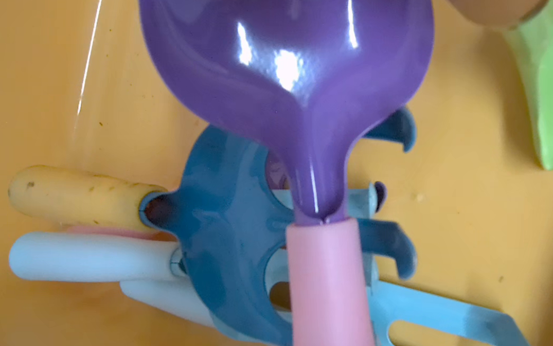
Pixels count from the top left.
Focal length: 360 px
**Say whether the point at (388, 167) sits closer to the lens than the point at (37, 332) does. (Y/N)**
Y

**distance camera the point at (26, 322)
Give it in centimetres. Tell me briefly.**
Depth: 20.9 centimetres.

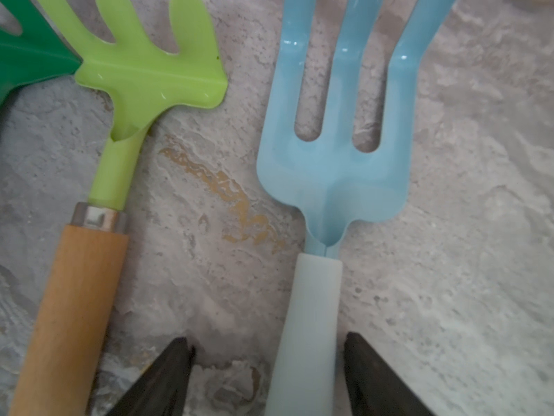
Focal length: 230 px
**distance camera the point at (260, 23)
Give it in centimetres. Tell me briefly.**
Depth: 11.8 centimetres.

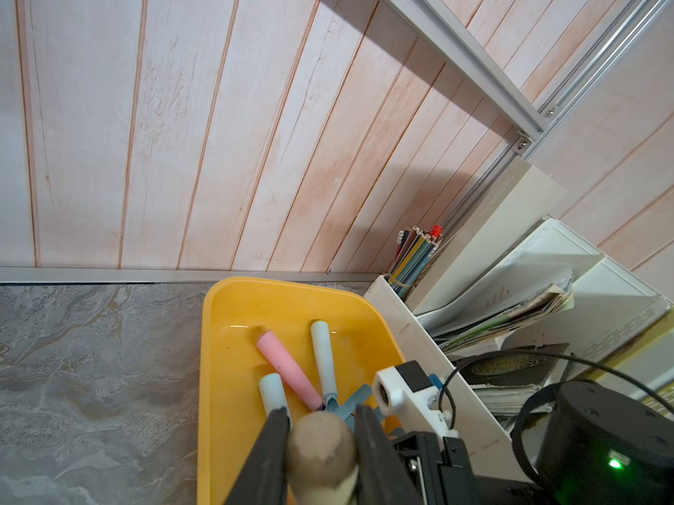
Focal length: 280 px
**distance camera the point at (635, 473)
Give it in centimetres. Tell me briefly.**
Depth: 14.0 centimetres.

